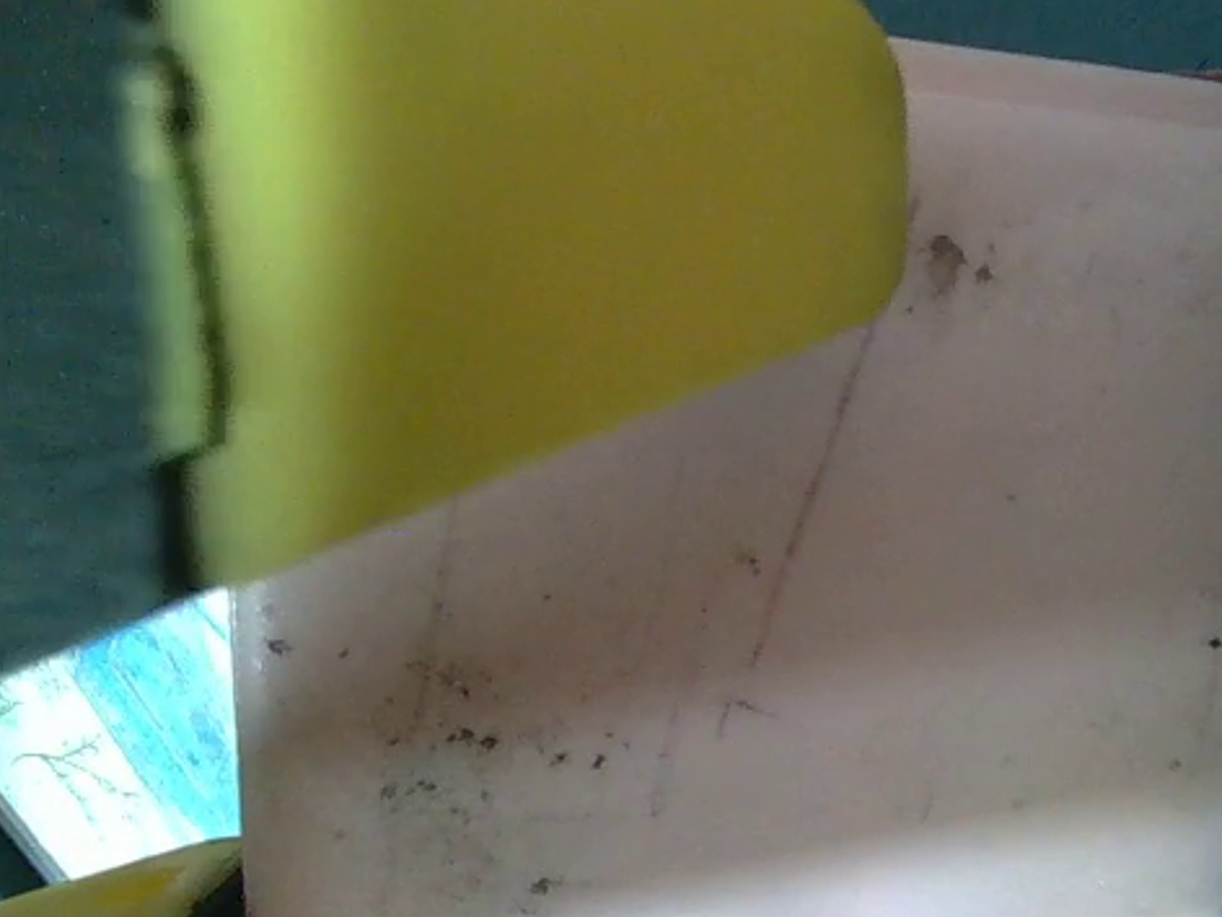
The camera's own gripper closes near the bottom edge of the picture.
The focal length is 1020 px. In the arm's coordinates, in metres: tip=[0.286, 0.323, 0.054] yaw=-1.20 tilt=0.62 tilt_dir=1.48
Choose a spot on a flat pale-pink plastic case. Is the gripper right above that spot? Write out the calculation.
Flat pale-pink plastic case: pixel (822, 654)
Going straight down, the gripper lands at: (763, 879)
Offset right in the picture ≈ 0.011 m
Offset up in the picture ≈ 0.027 m
Picture right, in the arm's axes = (cos(yaw), sin(yaw)) = (cos(-1.20), sin(-1.20)) = (0.362, -0.932)
Picture up, in the arm's axes = (-sin(yaw), cos(yaw)) = (0.932, 0.362)
Move = offset right · picture right + offset up · picture up = 0.011 · (0.362, -0.932) + 0.027 · (0.932, 0.362) = (0.029, 0.000) m
Target = tip + move = (0.286, 0.323) + (0.029, 0.000) = (0.315, 0.323) m
Distance to move = √(0.029² + 0.000²) = 0.029 m
Lined up (within 0.02 m)? 0.029 ≥ 0.02, so no
